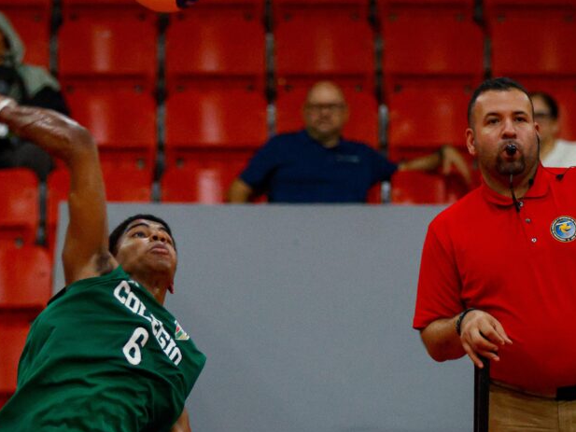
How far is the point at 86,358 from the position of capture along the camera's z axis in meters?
7.28

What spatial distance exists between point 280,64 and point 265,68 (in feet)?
0.89

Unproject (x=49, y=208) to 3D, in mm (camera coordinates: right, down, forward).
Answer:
(-1426, -45, 14523)

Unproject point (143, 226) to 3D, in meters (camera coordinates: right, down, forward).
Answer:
(-0.52, 0.04, 8.71)

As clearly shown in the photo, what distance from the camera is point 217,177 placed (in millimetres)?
14895

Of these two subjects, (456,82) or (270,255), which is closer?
(270,255)

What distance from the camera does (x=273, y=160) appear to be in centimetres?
1384

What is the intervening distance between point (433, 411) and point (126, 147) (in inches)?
196

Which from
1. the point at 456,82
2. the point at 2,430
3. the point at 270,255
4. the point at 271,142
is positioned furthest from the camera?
the point at 456,82

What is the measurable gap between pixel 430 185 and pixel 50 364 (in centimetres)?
763

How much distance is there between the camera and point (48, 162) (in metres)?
15.0

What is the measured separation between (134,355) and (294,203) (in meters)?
5.16

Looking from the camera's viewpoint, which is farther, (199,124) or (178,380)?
(199,124)

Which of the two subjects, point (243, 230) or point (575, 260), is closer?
point (575, 260)

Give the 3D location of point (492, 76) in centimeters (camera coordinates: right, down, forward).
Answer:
(140, -96, 1665)

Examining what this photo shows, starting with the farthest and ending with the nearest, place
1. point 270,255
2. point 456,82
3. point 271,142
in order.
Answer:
point 456,82, point 271,142, point 270,255

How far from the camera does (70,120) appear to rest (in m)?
7.62

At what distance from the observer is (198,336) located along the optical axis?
11.3 m

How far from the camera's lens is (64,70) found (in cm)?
1681

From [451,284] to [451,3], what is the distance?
9708mm

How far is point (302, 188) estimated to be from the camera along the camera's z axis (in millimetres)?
13682

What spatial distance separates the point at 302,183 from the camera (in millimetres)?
13698

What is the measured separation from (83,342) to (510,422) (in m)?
1.53
